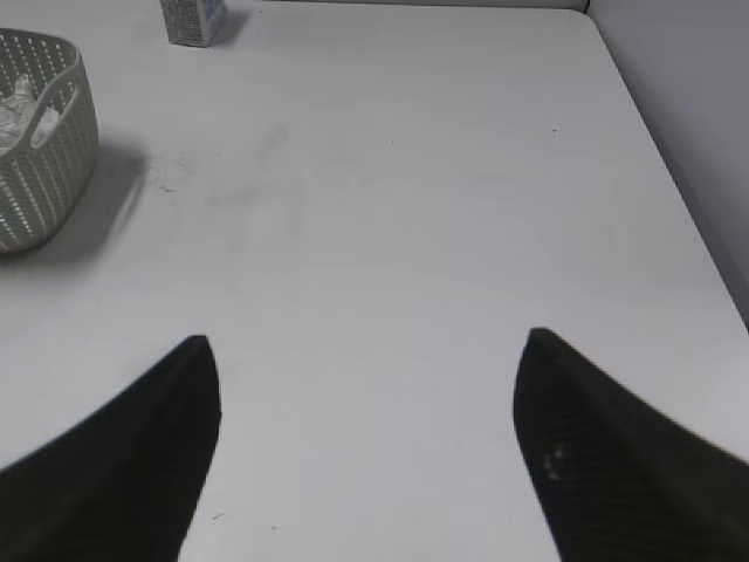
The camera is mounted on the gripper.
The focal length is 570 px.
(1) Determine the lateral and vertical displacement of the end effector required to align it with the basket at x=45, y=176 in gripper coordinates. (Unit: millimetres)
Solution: 207 millimetres to the left and 33 millimetres down
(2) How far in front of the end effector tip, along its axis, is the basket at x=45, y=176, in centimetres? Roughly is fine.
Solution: 27 centimetres
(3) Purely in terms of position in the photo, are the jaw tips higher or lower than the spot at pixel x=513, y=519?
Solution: higher
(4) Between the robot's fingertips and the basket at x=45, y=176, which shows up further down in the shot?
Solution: the robot's fingertips
